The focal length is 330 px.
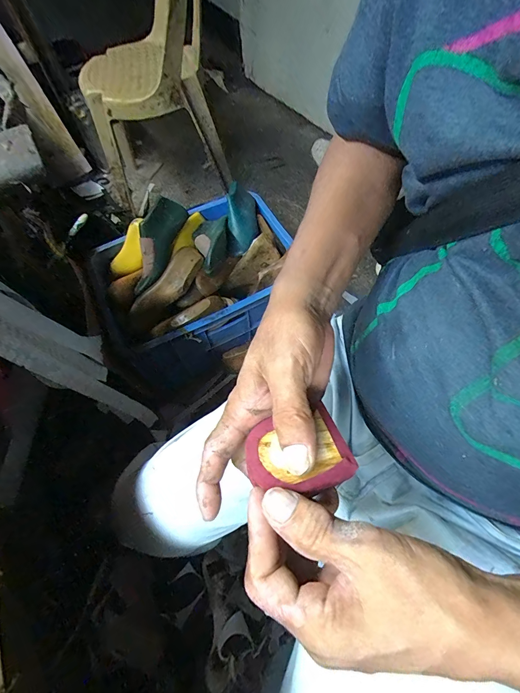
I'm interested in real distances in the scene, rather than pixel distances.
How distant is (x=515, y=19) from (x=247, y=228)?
2.595ft

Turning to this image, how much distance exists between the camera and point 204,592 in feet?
2.298

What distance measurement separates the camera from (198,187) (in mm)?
1406

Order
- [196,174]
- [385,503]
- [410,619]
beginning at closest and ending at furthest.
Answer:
[410,619] < [385,503] < [196,174]

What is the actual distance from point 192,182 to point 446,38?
1.387m

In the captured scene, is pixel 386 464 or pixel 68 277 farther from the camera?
pixel 68 277

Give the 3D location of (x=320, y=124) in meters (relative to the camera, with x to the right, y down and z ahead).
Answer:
(0.299, -1.098, 1.639)

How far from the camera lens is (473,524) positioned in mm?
292

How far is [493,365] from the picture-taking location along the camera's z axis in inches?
8.42

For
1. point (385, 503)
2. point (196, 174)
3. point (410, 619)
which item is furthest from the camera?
point (196, 174)

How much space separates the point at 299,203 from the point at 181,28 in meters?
0.664

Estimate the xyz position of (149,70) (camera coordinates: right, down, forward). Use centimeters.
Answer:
(-36.6, -91.6, 109.9)

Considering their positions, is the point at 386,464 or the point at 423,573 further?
the point at 386,464

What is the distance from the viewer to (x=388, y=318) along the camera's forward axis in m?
0.290

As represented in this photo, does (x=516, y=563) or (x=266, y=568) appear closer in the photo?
(x=266, y=568)

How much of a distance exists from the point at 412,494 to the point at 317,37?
1798mm

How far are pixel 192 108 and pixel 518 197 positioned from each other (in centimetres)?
119.1

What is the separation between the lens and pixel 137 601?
751mm

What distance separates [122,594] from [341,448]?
0.803 meters

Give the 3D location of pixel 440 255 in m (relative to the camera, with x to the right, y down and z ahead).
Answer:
(0.143, -0.072, 0.262)

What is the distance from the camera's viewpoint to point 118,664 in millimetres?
683

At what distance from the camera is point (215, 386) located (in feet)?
3.179

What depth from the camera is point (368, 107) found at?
276mm
